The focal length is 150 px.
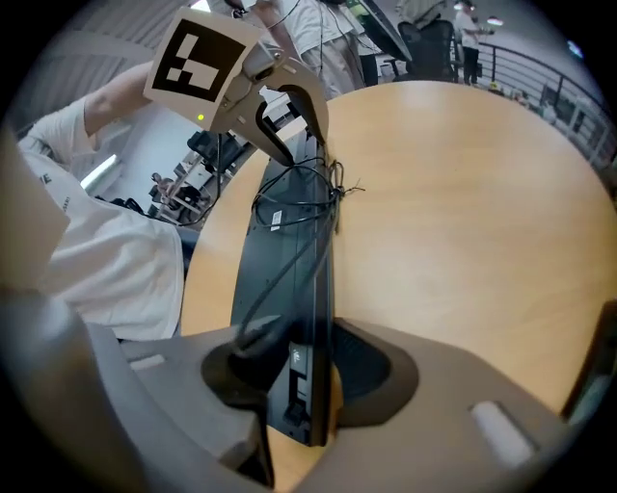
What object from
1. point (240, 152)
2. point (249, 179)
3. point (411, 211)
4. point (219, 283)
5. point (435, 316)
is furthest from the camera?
point (240, 152)

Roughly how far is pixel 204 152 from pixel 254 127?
2.550 meters

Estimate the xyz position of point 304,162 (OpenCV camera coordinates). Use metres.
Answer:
(-0.007, -0.108, 0.177)

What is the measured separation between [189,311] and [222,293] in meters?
0.127

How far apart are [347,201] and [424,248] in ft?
0.337

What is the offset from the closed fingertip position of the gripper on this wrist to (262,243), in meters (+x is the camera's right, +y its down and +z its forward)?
(-0.045, -0.054, 0.050)

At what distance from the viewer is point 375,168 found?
7.11 inches

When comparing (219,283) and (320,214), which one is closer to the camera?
(320,214)

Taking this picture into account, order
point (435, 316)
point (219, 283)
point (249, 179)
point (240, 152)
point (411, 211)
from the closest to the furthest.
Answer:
point (435, 316)
point (411, 211)
point (219, 283)
point (249, 179)
point (240, 152)

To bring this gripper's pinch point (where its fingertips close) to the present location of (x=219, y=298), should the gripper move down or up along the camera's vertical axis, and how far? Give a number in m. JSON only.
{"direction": "down", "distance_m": 0.036}

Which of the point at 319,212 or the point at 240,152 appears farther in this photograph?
the point at 240,152

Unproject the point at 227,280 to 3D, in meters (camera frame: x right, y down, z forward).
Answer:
(-0.136, 0.060, 0.218)

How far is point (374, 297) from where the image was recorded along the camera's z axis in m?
0.125

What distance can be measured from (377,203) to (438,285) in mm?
108

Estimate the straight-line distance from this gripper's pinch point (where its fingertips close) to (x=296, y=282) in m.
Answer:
0.026

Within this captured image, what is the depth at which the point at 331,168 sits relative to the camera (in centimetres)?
21.1

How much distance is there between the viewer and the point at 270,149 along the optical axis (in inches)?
6.42

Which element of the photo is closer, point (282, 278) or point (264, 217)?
point (282, 278)

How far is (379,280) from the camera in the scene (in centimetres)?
12.8

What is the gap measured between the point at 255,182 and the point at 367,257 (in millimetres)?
290

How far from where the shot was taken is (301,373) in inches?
3.68

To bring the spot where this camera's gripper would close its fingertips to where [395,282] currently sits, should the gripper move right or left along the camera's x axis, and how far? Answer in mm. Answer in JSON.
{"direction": "right", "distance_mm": 86}

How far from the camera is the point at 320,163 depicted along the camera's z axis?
16.8 cm

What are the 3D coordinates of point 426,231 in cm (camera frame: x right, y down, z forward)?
(11.8, -1.3, 12.4)

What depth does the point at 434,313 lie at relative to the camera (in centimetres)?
9.6

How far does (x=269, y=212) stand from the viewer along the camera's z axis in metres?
0.171

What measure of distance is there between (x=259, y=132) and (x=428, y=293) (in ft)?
0.790
